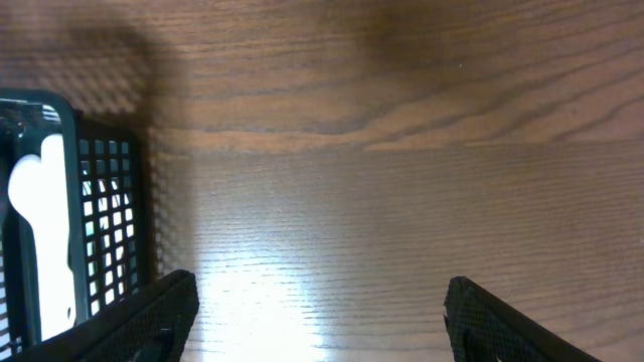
Depth comparison between the point at (282,195) and the point at (493,315): which is farther?
=> The point at (282,195).
Can you tell how far the point at (565,96) is from the camera in m? A rough figure will do.
=> 0.24 m.
What's the depth to the point at (559,209) in m? A rough figure will do.
=> 0.25 m.
Say the depth of the point at (527,30). Answer in m. A rough figure will do.
=> 0.24 m.
Depth reading at the point at (219,88) in m? A rough figure will do.
=> 0.25 m.
Check: the point at (493,325) nearer than 0.043 m to camera?
=> No.
